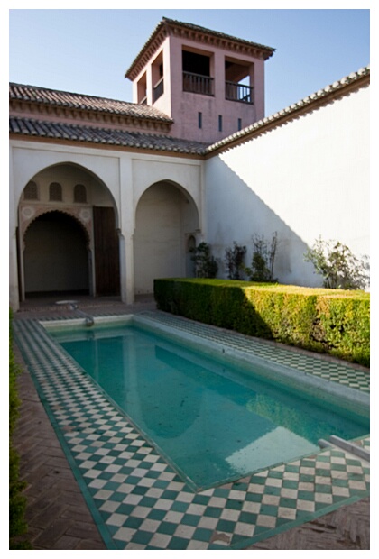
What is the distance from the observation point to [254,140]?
39.1ft

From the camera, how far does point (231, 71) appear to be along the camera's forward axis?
19.4 meters

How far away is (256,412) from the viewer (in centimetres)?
510

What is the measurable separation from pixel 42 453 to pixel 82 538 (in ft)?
4.19

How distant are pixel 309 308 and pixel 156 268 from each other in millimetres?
10288

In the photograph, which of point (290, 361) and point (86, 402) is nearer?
point (86, 402)

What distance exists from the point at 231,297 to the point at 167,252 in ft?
26.7

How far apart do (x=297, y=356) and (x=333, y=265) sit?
3.17 meters

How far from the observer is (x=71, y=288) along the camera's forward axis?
721 inches

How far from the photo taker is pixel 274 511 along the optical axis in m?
2.68

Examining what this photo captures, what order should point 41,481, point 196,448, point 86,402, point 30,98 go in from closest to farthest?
point 41,481 → point 196,448 → point 86,402 → point 30,98

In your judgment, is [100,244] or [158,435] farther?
[100,244]

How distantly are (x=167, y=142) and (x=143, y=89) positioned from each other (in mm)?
7184

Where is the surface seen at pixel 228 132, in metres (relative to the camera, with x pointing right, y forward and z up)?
(1.64, 17.58, 6.12)

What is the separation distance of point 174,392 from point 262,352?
5.93 feet

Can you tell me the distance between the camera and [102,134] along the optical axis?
13.5 m

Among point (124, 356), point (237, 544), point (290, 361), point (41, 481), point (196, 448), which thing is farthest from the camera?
point (124, 356)

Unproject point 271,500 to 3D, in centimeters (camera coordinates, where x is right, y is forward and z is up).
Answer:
(55, 282, -148)

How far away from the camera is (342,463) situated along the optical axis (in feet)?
11.0

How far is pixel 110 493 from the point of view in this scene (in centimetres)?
291

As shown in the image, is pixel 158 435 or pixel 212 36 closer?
pixel 158 435

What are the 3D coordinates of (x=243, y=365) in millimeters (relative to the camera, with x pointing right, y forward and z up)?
(862, 6766, -1384)

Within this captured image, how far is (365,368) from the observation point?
18.9ft
